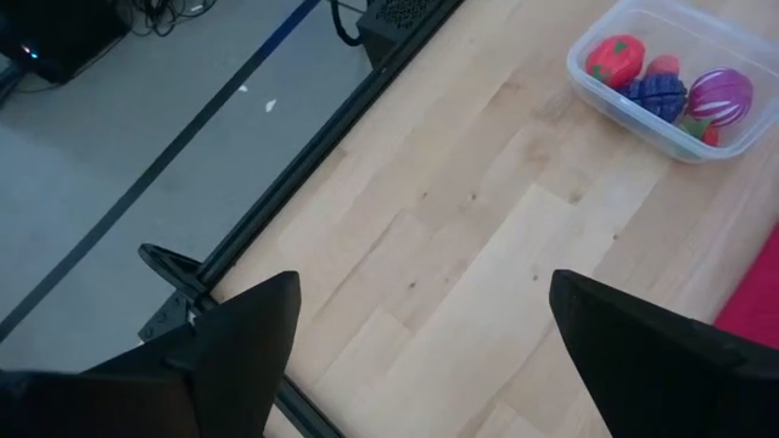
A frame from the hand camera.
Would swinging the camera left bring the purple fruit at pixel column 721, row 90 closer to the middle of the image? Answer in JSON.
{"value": "no"}
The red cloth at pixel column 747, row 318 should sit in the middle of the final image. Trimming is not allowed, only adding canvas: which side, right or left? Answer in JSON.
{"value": "right"}
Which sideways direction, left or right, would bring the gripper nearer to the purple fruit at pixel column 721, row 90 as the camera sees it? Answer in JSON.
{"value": "right"}
